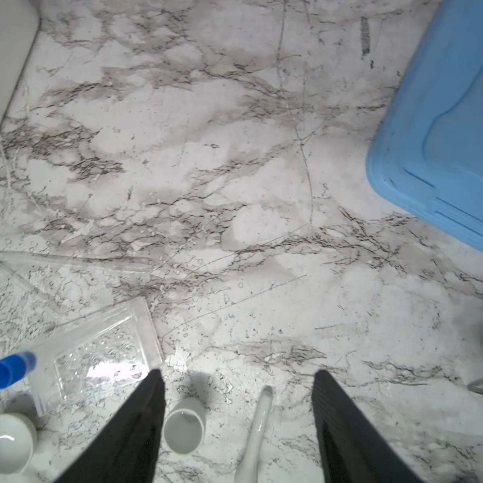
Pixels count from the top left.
1. Of the two sideways gaps around the small white dish seen at (8, 435), is the gap to the left border the larger one?
no
2. Is the bright blue cap seen at (11, 369) most distant from the left or right edge of the photo?
right
3. Suppose the image were accidentally flipped top-to-bottom. On which side of centre would the bright blue cap seen at (11, 369) then be, left or right?
left
